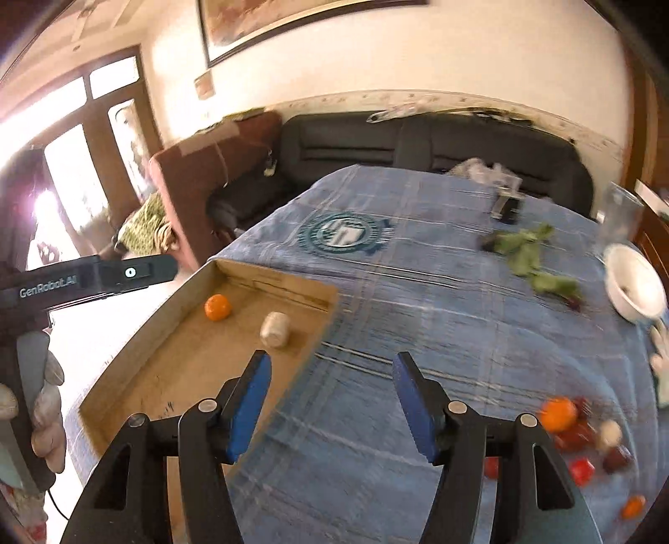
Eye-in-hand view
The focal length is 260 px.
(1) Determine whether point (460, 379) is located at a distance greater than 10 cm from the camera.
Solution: yes
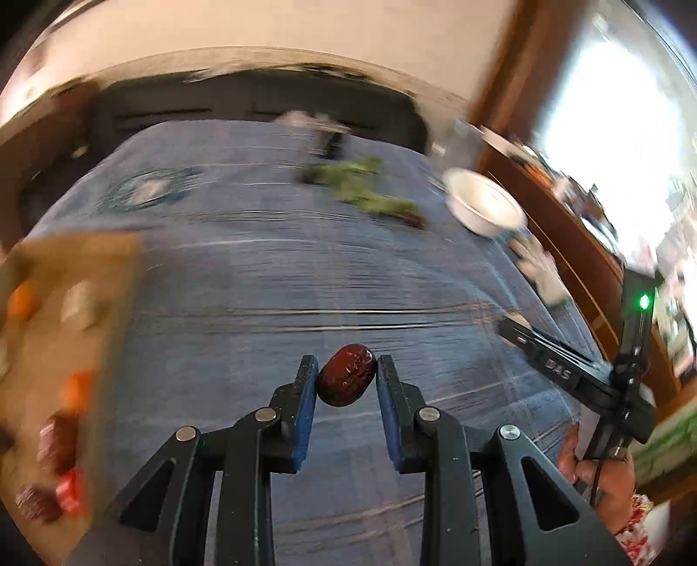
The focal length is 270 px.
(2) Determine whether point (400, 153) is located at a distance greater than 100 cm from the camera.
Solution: no
